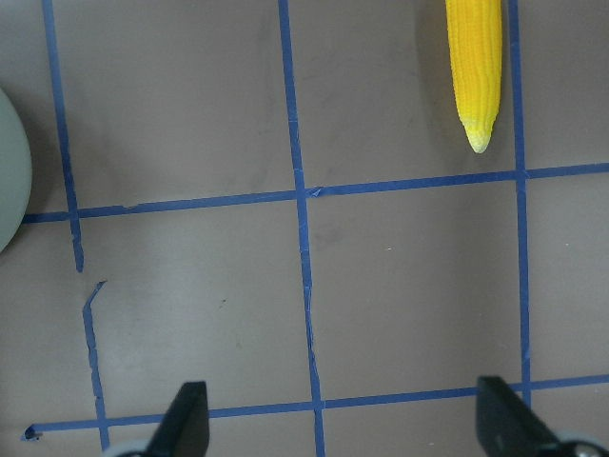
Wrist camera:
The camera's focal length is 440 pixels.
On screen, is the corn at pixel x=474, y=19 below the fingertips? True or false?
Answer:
False.
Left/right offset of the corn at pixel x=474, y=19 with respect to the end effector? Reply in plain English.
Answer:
About 142 mm right.
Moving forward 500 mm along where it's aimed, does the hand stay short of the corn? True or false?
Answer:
False.
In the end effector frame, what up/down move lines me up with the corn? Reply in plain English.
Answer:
Estimate: 227 mm up.
